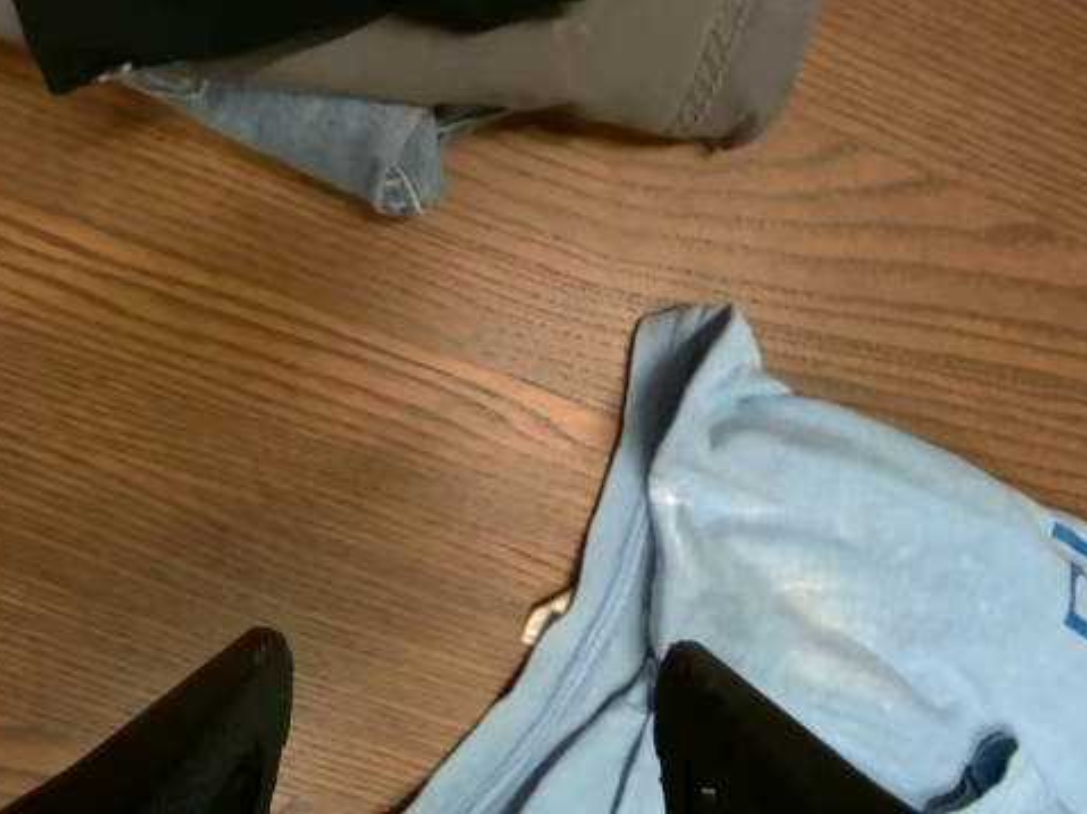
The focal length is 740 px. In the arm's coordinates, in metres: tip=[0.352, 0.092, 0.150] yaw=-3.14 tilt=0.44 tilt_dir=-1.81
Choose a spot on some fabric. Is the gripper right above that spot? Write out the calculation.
Fabric: at (675, 66)
Going straight down, the gripper lands at: (425, 490)
Gap right in the image ≈ 0.068 m
Gap up in the image ≈ 0.128 m
Image right, in the arm's axes = (cos(yaw), sin(yaw)) = (cos(-3.14), sin(-3.14)) = (-1.000, -0.002)
Image up, in the arm's axes = (-sin(yaw), cos(yaw)) = (0.002, -1.000)
Move = gap right · image right + gap up · image up = 0.068 · (-1.000, -0.002) + 0.128 · (0.002, -1.000) = (-0.068, -0.128) m
Target = tip + move = (0.352, 0.092) + (-0.068, -0.128) = (0.284, -0.036) m
Length of the move = √((-0.068)² + (-0.128)²) = 0.145 m
Lined up (within 0.02 m)? 0.145 ≥ 0.02, so no
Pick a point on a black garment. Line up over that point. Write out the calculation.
Black garment: at (91, 35)
Going straight down, the gripper lands at: (425, 490)
Gap right in the image ≈ -0.078 m
Gap up in the image ≈ 0.113 m
Image right, in the arm's axes = (cos(yaw), sin(yaw)) = (cos(-3.14), sin(-3.14)) = (-1.000, -0.002)
Image up, in the arm's axes = (-sin(yaw), cos(yaw)) = (0.002, -1.000)
Move = gap right · image right + gap up · image up = -0.078 · (-1.000, -0.002) + 0.113 · (0.002, -1.000) = (0.078, -0.113) m
Target = tip + move = (0.352, 0.092) + (0.078, -0.113) = (0.430, -0.021) m
Length of the move = √(0.078² + (-0.113)²) = 0.137 m
Lined up already (within 0.02 m)? 0.137 ≥ 0.02, so no
